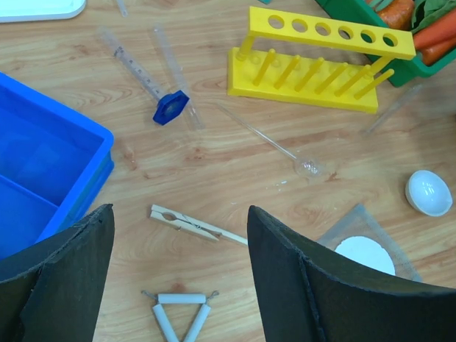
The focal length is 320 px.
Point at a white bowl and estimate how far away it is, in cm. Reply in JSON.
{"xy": [429, 197], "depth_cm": 43.8}
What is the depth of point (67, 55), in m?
0.448
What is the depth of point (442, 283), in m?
0.419
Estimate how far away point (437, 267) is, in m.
0.425
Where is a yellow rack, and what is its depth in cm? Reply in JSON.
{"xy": [271, 76], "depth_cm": 46.7}
